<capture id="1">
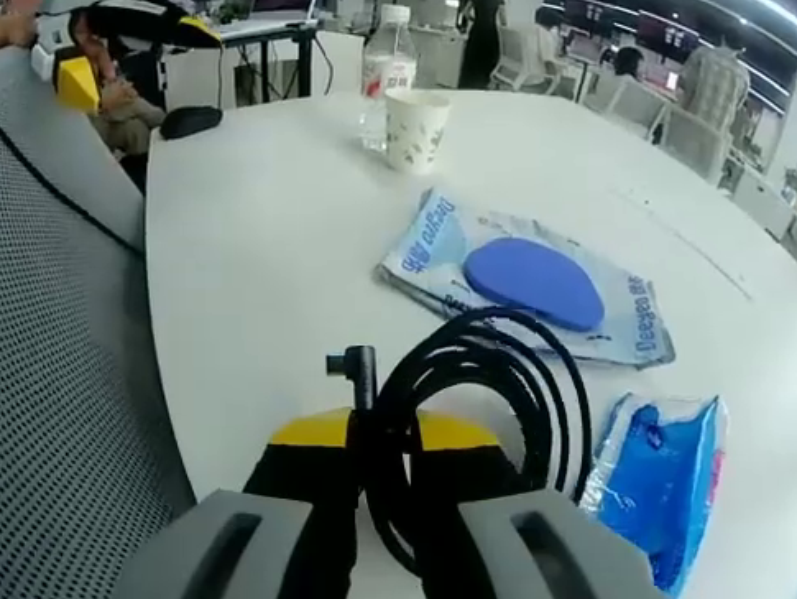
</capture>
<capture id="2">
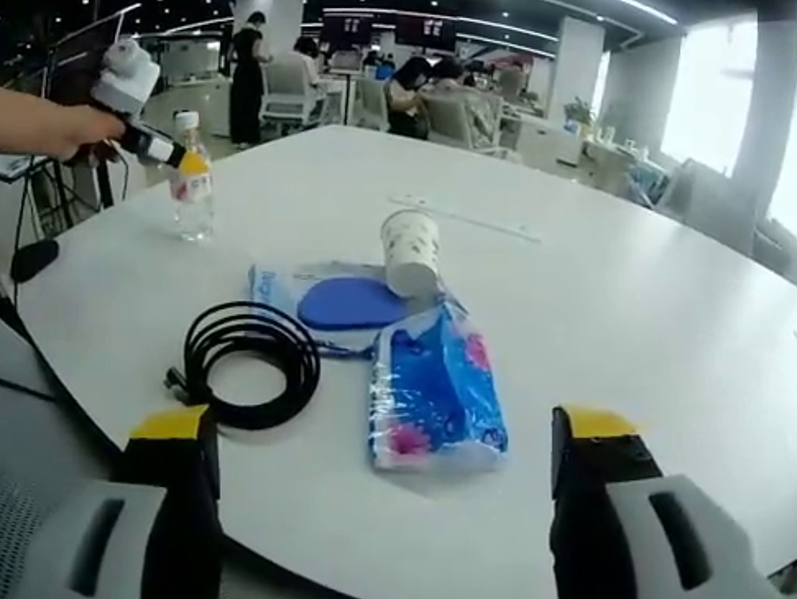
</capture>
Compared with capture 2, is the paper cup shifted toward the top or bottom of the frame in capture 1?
top
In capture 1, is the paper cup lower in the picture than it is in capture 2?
no
